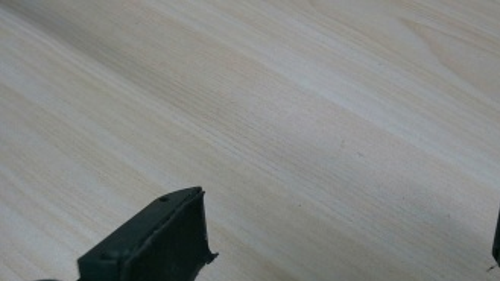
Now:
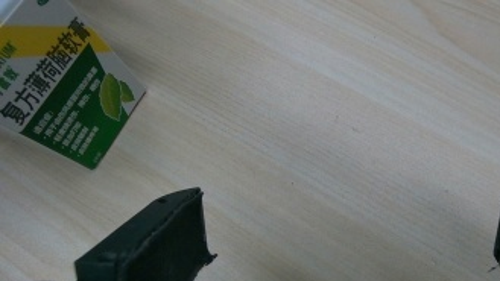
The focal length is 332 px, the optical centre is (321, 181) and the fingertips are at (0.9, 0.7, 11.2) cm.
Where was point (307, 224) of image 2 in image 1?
[314, 245]
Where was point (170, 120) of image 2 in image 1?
[183, 142]
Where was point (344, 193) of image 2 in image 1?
[349, 216]
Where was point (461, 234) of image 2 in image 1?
[461, 257]
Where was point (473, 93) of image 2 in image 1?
[473, 121]
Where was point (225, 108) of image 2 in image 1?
[236, 131]
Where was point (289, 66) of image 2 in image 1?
[298, 91]
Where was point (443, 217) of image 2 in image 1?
[444, 241]
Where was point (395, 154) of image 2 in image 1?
[399, 178]
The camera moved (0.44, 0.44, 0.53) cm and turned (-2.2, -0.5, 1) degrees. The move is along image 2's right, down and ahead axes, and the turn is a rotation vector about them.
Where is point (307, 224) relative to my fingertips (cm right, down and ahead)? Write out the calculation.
Same point in image 1: (314, 245)
Lens distortion: small
Corrected for the turn = (314, 245) rotated by (2.2, 0.5, -1) degrees = (318, 232)
Disparity in x = 318 - 307 = 11 px
Pixels from centre = 318 - 321 = -3 px
Depth = (focal length · move right - pixels from centre · move ahead) / disparity = (332 · 0.44 - (-3) · 0.53) / 11 = (146.08 - (-1.59)) / 11 = 147.67 / 11 = 13.4 cm
Right of the camera = (x - centre x) · depth / focal length = (307 - 321) · 13.4 / 332 = -0.6 cm
Down from the camera = (y - centre y) · depth / focal length = (224 - 181) · 13.4 / 332 = 1.7 cm
Offset = (right, down, depth) - fingertips = (-0.6, 1.7, 13.4) - (0.9, 0.7, 11.2) = (-1.5, 1.0, 2.2) cm
Would closing now pinch that exact spot? no
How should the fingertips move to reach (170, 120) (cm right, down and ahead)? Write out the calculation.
Same point in image 1: (183, 142)
Lens distortion: small
Corrected for the turn = (183, 142) rotated by (2.2, 0.5, -1) degrees = (185, 132)
Disparity in x = 185 - 170 = 15 px
Pixels from centre = 185 - 321 = -136 px
Depth = (focal length · move right - pixels from centre · move ahead) / disparity = (332 · 0.44 - (-136) · 0.53) / 15 = (146.08 - (-72.08)) / 15 = 218.16 / 15 = 14.5 cm
Right of the camera = (x - centre x) · depth / focal length = (170 - 321) · 14.5 / 332 = -6.6 cm
Down from the camera = (y - centre y) · depth / focal length = (120 - 181) · 14.5 / 332 = -2.7 cm
Offset = (right, down, depth) - fingertips = (-6.6, -2.7, 14.5) - (0.9, 0.7, 11.2) = (-7.5, -3.4, 3.3) cm
Would closing now pinch that exact spot? no
